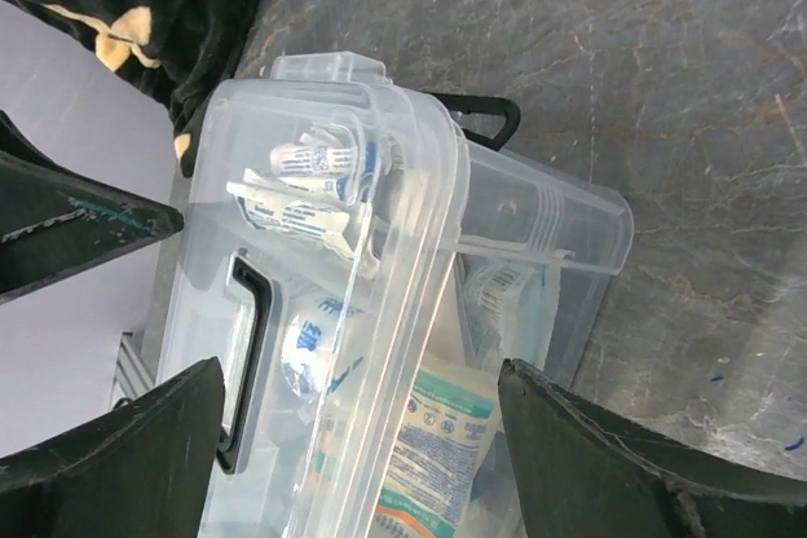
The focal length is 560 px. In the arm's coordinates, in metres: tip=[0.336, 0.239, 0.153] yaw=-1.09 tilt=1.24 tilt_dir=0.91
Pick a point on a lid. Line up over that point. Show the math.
Lid: at (329, 194)
Where the gripper would land: (615, 377)
Error right in the image ≈ -0.033 m
Error up in the image ≈ 0.061 m
Image right, in the arm's axes = (cos(yaw), sin(yaw)) = (cos(-1.09), sin(-1.09)) = (0.462, -0.887)
Image up, in the arm's axes = (-sin(yaw), cos(yaw)) = (0.887, 0.462)
Move = error right × image right + error up × image up = -0.033 × (0.462, -0.887) + 0.061 × (0.887, 0.462) = (0.039, 0.057) m
Target = tip + move = (0.336, 0.239) + (0.039, 0.057) = (0.375, 0.296) m
Length of the move = √(0.039² + 0.057²) = 0.069 m
Lined up before moving (within 0.02 m)? 0.069 ≥ 0.02, so no
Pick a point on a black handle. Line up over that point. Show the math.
Black handle: at (248, 278)
Where the gripper would land: (615, 377)
Error right in the image ≈ -0.071 m
Error up in the image ≈ 0.036 m
Image right, in the arm's axes = (cos(yaw), sin(yaw)) = (cos(-1.09), sin(-1.09)) = (0.462, -0.887)
Image up, in the arm's axes = (-sin(yaw), cos(yaw)) = (0.887, 0.462)
Move = error right × image right + error up × image up = -0.071 × (0.462, -0.887) + 0.036 × (0.887, 0.462) = (-0.001, 0.080) m
Target = tip + move = (0.336, 0.239) + (-0.001, 0.080) = (0.335, 0.319) m
Length of the move = √((-0.001)² + 0.080²) = 0.080 m
Lined up before moving (within 0.02 m)? 0.080 ≥ 0.02, so no
